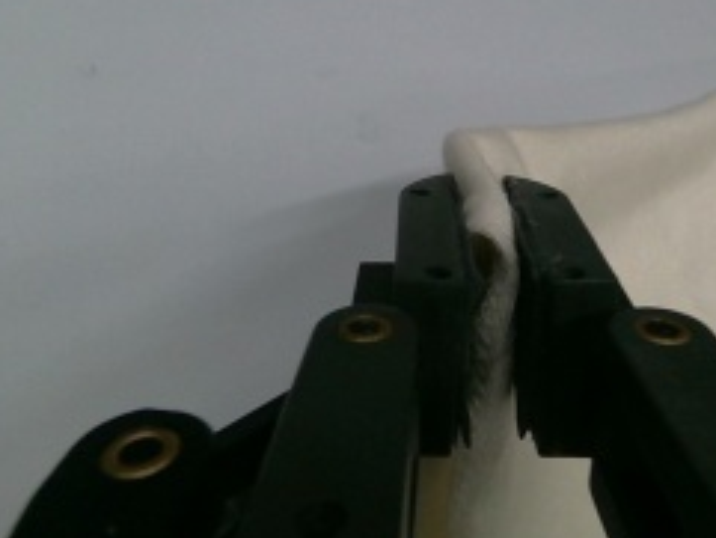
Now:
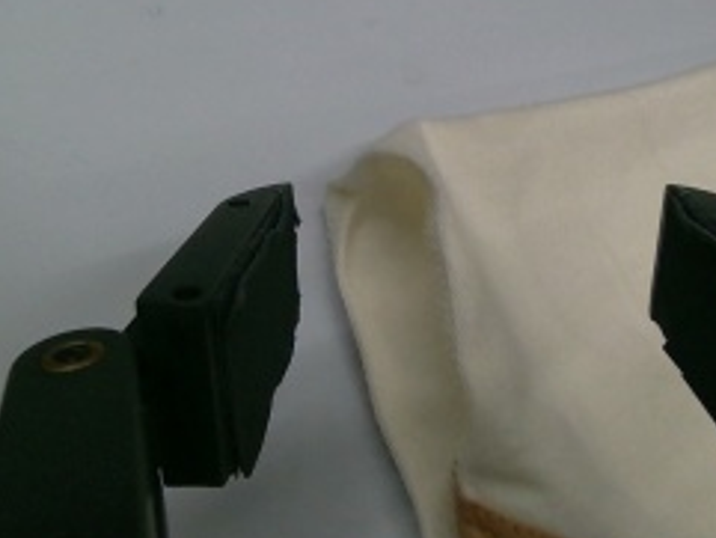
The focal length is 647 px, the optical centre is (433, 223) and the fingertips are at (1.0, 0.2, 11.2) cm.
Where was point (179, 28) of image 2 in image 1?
[119, 86]
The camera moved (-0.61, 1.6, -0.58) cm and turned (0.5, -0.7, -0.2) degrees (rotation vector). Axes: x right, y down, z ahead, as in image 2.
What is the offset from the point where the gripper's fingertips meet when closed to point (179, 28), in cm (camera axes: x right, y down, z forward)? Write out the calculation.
Match in image 1: (119, 86)
Lens distortion: small
Corrected for the turn = (119, 86) rotated by (-0.5, 0.7, 0.2) degrees = (130, 92)
Parallax in y = 92 - 28 = 64 px
Pixels from centre = 92 - 223 = -131 px
Depth = (focal length · move down - pixels from centre · move ahead) / parallax = (647 · 1.6 - (-131) · (-0.58)) / 64 = (1035.2 - 75.98) / 64 = 959.22 / 64 = 15.0 cm
Right of the camera = (x - centre x) · depth / focal length = (179 - 433) · 15.0 / 647 = -5.9 cm
Down from the camera = (y - centre y) · depth / focal length = (28 - 223) · 15.0 / 647 = -4.5 cm
From the fingertips = (right, down, depth) - fingertips = (-5.9, -4.5, 15.0) - (1.0, 0.2, 11.2) = (-6.9, -4.7, 3.8) cm
Between the fingers? no
